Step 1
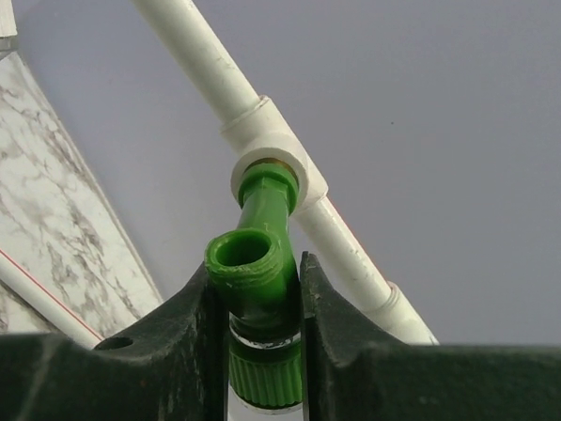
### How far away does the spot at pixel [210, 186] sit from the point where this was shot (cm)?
70.1 cm

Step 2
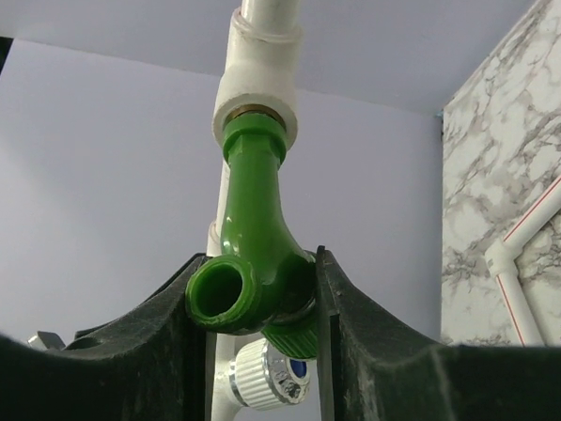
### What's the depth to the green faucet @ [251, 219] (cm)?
13.4 cm

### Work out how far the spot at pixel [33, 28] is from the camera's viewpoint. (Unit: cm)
80.8 cm

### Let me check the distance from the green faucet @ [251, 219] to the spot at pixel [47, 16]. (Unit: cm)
85.9 cm

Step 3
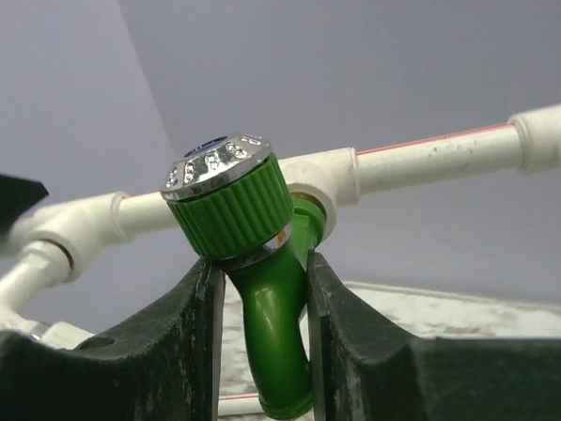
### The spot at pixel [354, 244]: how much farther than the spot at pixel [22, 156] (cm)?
12.4 cm

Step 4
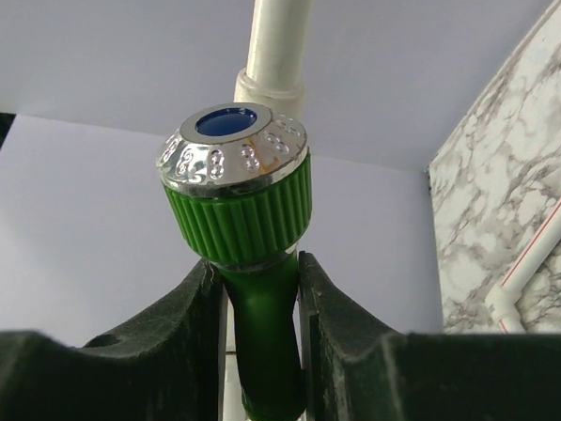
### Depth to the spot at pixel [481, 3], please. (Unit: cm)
58.7 cm

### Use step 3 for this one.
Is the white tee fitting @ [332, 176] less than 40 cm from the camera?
Yes

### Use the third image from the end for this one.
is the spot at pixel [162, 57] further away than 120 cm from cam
No

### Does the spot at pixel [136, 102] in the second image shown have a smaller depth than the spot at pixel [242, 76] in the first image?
No

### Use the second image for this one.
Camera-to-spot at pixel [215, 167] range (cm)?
81.4 cm

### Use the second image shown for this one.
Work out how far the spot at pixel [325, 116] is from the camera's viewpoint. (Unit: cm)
88.6 cm

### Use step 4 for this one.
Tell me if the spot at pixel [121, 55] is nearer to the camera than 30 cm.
No

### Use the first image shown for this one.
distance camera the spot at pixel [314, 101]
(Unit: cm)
64.5 cm

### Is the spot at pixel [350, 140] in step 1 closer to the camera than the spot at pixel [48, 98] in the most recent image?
Yes

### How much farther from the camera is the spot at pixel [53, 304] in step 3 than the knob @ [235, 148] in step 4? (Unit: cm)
59.1 cm

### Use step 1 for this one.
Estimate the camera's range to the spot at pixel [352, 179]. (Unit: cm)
63.9 cm

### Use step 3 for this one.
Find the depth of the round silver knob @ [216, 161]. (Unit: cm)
12.0 cm

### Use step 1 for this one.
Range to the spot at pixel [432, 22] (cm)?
58.4 cm

